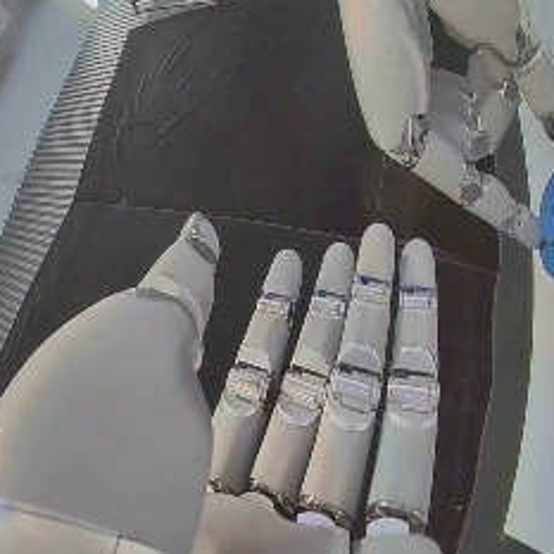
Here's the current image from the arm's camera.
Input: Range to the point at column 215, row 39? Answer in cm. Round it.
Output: 110 cm.
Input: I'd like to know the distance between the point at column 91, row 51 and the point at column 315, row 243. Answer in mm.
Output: 1586 mm.
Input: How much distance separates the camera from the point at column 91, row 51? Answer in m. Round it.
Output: 1.44 m.
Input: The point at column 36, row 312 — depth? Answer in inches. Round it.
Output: 39 in.
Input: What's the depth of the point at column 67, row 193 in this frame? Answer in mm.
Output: 1131 mm.
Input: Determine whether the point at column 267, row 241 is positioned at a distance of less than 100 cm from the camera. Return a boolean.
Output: True
